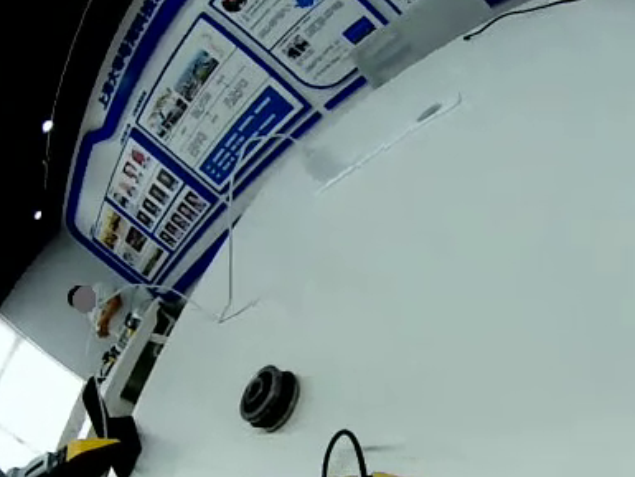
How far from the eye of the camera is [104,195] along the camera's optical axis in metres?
3.143

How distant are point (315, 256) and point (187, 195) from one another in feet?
9.408

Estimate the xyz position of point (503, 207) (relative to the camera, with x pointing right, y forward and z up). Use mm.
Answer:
(105, 180, 22)

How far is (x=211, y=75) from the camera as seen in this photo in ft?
7.134

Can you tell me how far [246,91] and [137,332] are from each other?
5.462 feet

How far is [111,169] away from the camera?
291.0 cm

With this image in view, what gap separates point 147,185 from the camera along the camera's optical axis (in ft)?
9.709

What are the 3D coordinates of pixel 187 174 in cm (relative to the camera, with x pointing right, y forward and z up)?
(-109.7, 278.7, 57.6)

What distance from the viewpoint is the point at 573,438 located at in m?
0.072

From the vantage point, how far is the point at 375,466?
12.2cm

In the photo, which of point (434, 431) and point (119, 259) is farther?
point (119, 259)

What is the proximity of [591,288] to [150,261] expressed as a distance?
406.1 centimetres

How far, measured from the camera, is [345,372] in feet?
0.603

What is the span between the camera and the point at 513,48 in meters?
0.397

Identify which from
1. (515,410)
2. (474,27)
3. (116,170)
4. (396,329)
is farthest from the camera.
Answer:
(116,170)

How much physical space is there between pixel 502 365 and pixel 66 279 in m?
4.589

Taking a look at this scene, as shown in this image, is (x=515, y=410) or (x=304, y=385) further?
(x=304, y=385)
